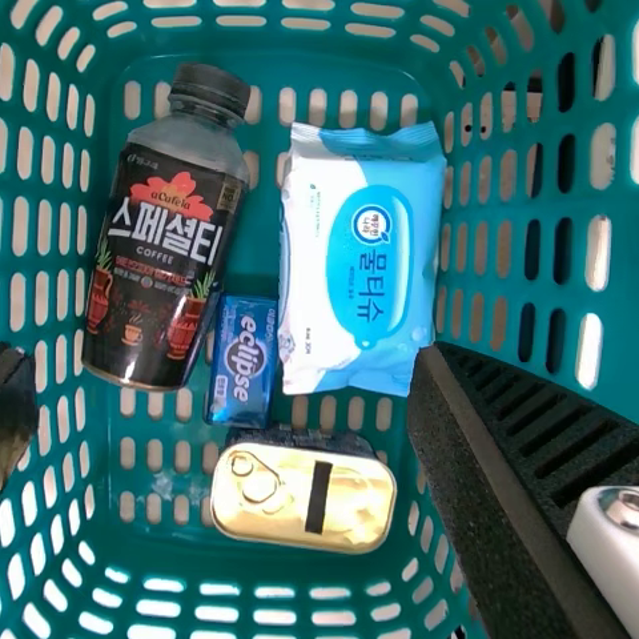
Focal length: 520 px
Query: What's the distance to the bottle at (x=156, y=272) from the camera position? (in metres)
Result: about 0.251 metres
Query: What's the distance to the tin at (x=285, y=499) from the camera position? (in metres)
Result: about 0.285 metres
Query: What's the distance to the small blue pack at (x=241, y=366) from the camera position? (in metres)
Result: about 0.301 metres
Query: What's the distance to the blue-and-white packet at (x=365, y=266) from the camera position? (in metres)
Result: about 0.266 metres
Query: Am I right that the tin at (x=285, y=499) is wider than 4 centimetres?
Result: yep
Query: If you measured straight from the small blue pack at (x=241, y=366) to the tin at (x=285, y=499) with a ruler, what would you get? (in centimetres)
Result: about 7.7 centimetres
